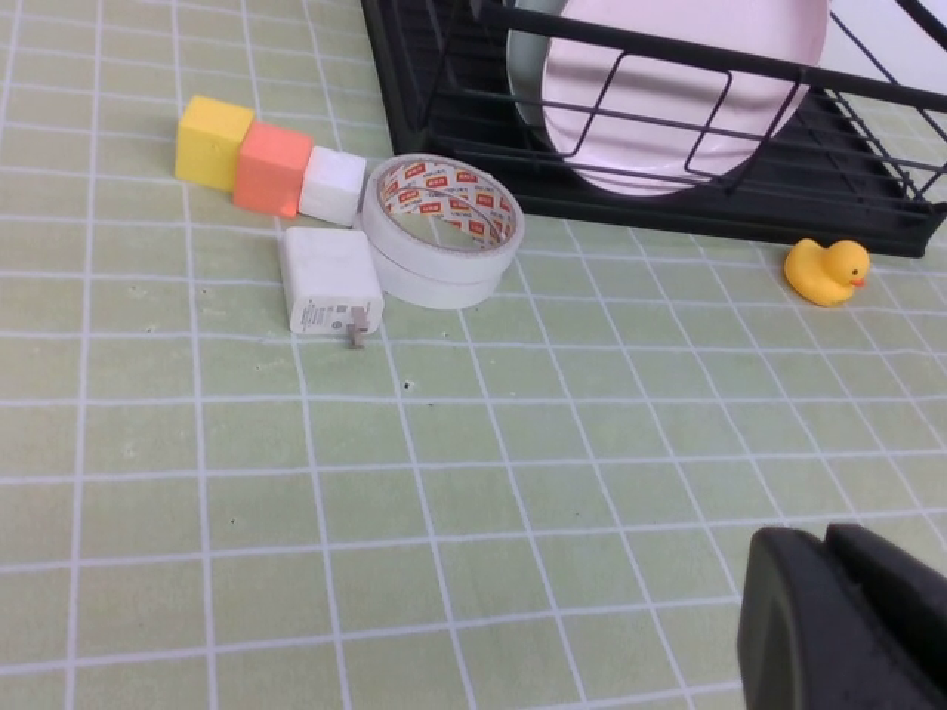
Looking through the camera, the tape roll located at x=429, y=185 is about 53.8 centimeters away.
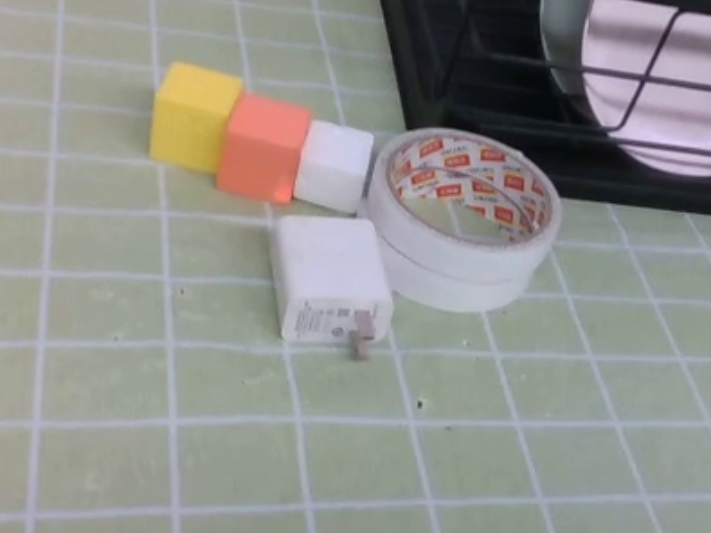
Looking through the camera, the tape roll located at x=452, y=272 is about 49.0 centimeters away.
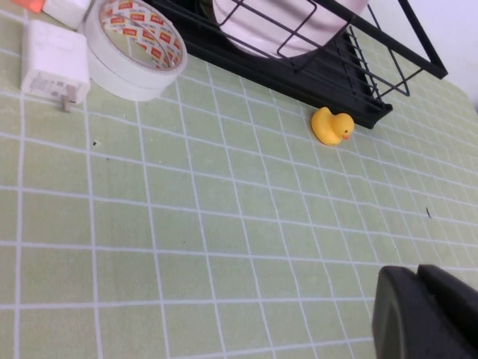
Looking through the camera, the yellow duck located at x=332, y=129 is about 56.6 centimeters away.
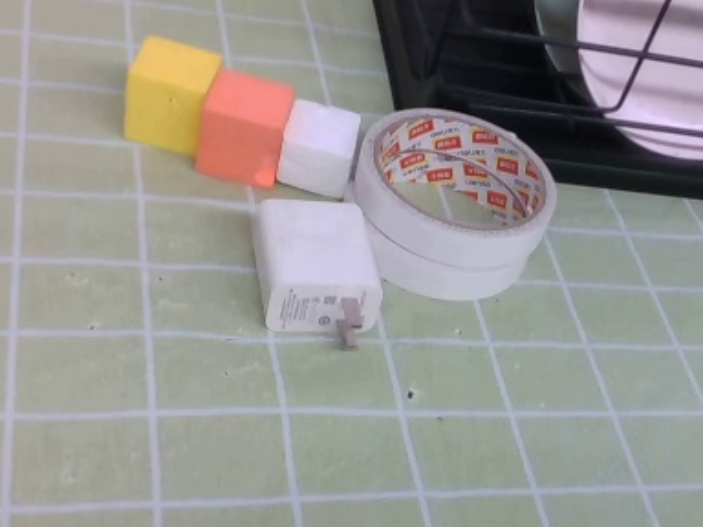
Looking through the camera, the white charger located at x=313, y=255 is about 45.1 centimeters away.
